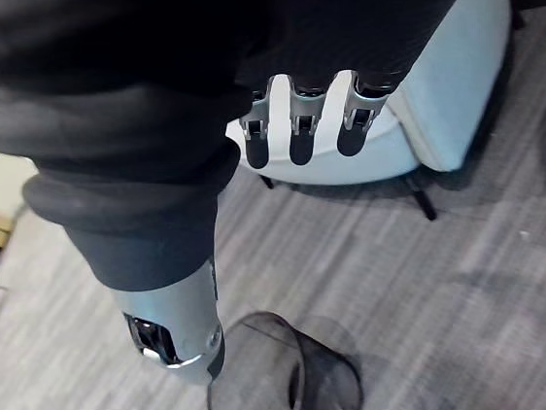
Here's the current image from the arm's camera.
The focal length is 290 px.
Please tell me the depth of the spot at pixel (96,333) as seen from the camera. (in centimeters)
The spot at pixel (96,333) sits about 151.8 cm away.
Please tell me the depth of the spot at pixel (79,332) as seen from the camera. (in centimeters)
The spot at pixel (79,332) sits about 165.0 cm away.
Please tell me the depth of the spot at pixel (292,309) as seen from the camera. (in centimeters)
The spot at pixel (292,309) sits about 81.7 cm away.
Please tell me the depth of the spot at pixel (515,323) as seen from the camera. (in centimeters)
The spot at pixel (515,323) sits about 50.5 cm away.
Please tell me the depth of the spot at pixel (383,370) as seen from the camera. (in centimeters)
The spot at pixel (383,370) sits about 59.5 cm away.
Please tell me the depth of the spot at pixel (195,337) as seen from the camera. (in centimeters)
The spot at pixel (195,337) sits about 10.3 cm away.
